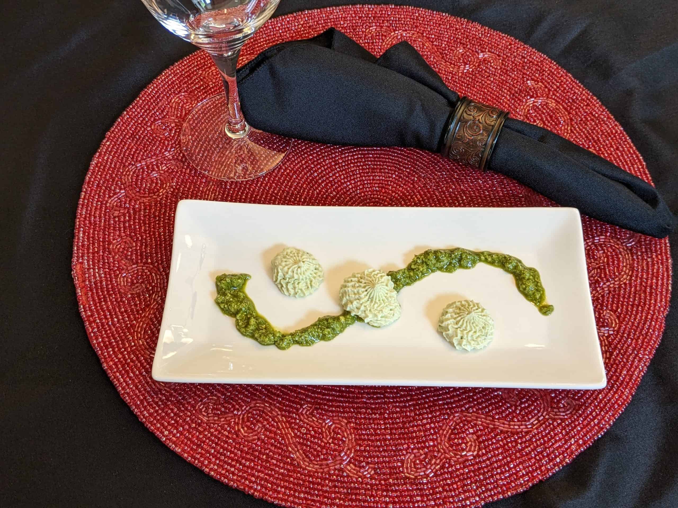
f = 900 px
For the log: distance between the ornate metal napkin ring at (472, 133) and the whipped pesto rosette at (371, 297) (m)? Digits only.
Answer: 0.129
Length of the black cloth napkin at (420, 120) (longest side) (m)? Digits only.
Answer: 0.286
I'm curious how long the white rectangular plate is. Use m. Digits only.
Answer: 0.251
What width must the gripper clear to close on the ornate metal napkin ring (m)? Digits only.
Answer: 0.040
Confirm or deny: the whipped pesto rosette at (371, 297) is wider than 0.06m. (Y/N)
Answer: N
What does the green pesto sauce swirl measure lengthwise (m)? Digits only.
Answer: 0.186
